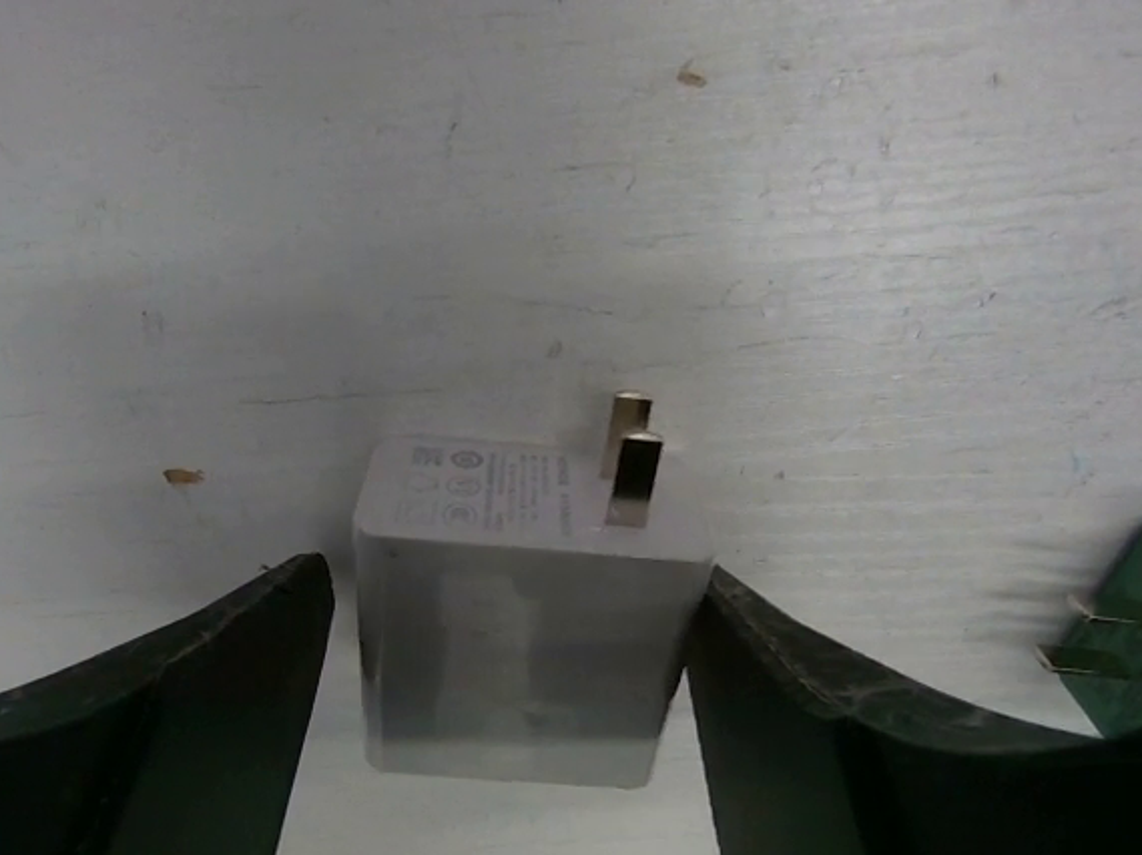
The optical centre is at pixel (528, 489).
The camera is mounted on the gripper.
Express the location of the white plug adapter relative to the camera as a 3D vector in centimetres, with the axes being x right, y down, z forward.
(-0.1, 2.0, 11.9)
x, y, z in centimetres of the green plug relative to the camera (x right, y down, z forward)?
(11.1, 2.7, 14.4)
